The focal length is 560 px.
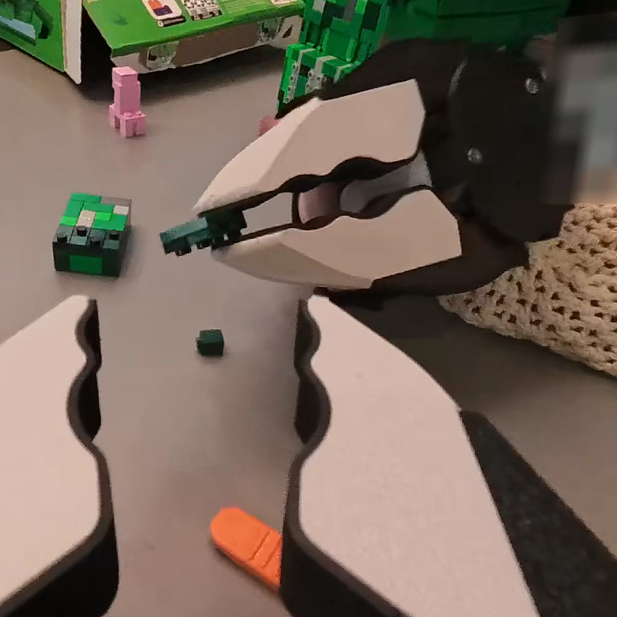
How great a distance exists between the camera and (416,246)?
211 millimetres

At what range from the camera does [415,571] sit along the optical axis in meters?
0.070

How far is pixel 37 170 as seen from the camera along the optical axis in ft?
1.073

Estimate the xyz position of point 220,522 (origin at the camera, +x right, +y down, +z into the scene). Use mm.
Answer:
(-30, 71, 179)

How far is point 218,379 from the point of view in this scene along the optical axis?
0.235 metres

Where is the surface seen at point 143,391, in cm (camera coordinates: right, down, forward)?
(-6.9, 3.4, 22.0)

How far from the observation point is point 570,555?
7.6cm

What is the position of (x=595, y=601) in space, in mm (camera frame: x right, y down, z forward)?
(32, 34, 71)

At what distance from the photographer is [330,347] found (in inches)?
4.37

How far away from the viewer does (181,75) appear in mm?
485

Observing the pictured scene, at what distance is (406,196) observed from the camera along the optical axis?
0.208m

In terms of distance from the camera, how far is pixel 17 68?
43.4 centimetres
